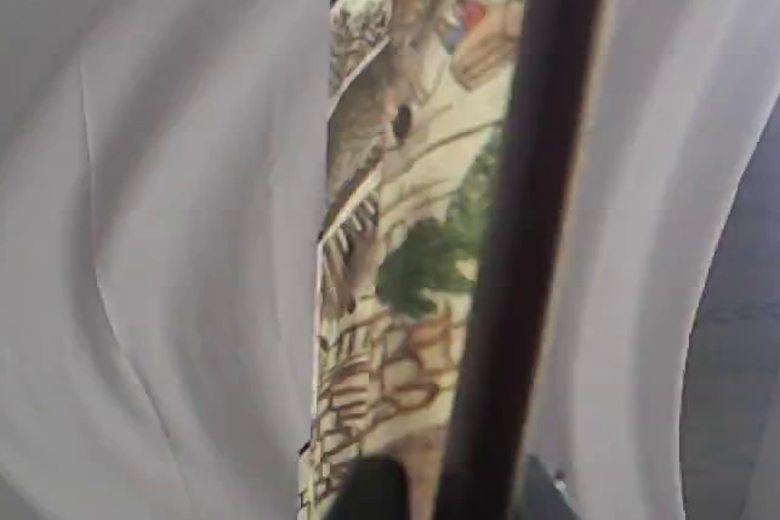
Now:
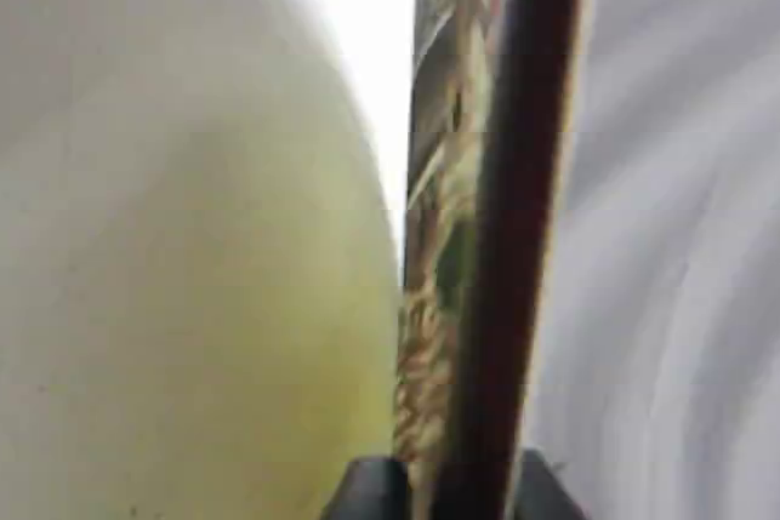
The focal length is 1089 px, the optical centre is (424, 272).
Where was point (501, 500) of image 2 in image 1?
on the gripper
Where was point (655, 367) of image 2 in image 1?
[262, 291]
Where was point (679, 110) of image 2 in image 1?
[212, 40]
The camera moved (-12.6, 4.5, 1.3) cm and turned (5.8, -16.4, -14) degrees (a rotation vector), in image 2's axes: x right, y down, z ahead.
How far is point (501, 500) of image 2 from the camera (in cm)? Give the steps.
In image 1: it moves with the camera, so can't triangulate
Estimated depth ≈ 10.1 cm
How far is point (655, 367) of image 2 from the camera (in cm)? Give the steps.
In image 1: (262, 291)
Lens distortion: small
With the camera's turn undone = (262, 291) rotated by (-5.8, 16.4, 14) degrees = (560, 400)
Parallax in x = 560 - 655 = -95 px
Pixels from centre = 560 - 424 = 136 px
Depth = (focal length · move right - pixels from centre · move ahead) / parallax = (1089 · (-12.6) - 136 · 1.3) / (-95) = (-13721.4 - 176.8) / (-95) = -13898.2 / (-95) = 146.3 cm
